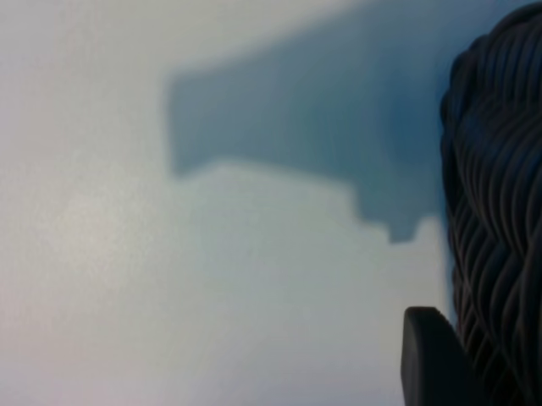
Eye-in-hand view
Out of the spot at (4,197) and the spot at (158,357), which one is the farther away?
The spot at (158,357)
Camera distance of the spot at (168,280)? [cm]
15.5 centimetres
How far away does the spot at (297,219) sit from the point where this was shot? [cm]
15.0 centimetres
